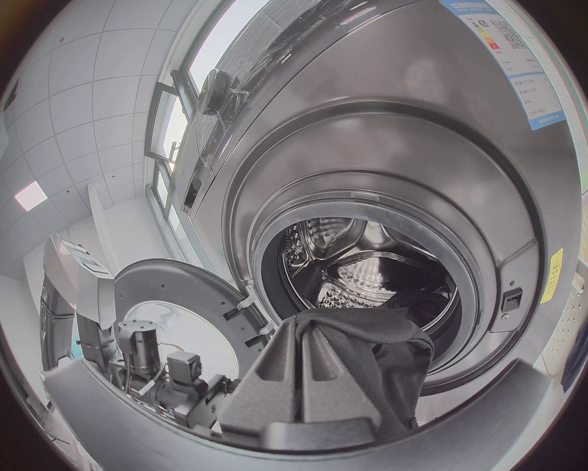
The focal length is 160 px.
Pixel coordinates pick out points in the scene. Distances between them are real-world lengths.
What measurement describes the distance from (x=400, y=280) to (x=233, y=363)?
0.503m

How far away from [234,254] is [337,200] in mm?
229

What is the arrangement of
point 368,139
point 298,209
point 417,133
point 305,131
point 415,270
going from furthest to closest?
1. point 415,270
2. point 298,209
3. point 305,131
4. point 368,139
5. point 417,133

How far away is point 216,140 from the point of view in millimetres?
170

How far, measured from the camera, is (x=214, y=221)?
0.854 feet

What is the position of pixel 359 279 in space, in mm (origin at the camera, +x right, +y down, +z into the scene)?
(220, 149, 503)

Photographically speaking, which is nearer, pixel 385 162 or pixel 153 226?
pixel 385 162

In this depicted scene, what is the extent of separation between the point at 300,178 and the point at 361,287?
0.490 meters

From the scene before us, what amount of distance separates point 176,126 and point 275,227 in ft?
7.997

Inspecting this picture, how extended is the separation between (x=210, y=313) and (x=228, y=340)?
7.1 cm

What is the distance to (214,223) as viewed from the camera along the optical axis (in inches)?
10.36

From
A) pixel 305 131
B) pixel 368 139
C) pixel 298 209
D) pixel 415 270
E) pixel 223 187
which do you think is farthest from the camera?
pixel 415 270

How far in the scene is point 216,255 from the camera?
320 mm

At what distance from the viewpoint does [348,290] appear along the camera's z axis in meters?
0.535

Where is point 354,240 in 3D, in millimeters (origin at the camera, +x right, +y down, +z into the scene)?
(170, 16, 435)

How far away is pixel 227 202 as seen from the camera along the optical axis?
0.716 feet

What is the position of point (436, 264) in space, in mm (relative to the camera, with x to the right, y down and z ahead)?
(379, 79, 333)

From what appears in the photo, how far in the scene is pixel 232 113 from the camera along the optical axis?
0.138 metres

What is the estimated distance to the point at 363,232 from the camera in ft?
1.335

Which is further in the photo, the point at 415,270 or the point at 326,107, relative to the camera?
the point at 415,270

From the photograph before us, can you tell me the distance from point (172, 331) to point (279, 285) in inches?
10.19

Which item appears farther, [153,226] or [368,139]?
[153,226]

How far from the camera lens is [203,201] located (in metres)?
0.259
